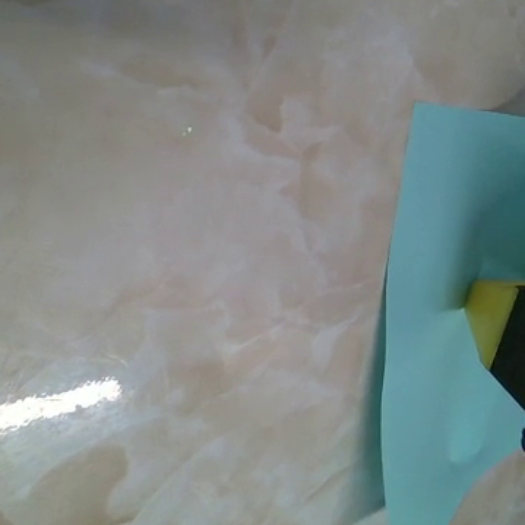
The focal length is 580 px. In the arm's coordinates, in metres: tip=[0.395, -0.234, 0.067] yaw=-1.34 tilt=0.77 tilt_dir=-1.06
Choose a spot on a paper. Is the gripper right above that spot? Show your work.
Paper: at (470, 223)
Spot straight below the gripper: (91, 307)
Error right in the picture ~ 0.172 m
Error up in the picture ~ -0.015 m, ignoring height (the point only appears above the landing spot because of the viewpoint)
Picture right, in the arm's axes = (cos(yaw), sin(yaw)) = (cos(-1.34), sin(-1.34)) = (0.229, -0.973)
Picture up, in the arm's axes = (-sin(yaw), cos(yaw)) = (0.973, 0.229)
Move = error right * picture right + error up * picture up = 0.172 * (0.229, -0.973) + (-0.015) * (0.973, 0.229) = (0.025, -0.171) m
Target = tip + move = (0.395, -0.234) + (0.025, -0.171) = (0.420, -0.405) m
Length of the move = sqrt(0.025**2 + (-0.171)**2) = 0.173 m
Lined up (within 0.02 m)? 0.173 >= 0.02, so no
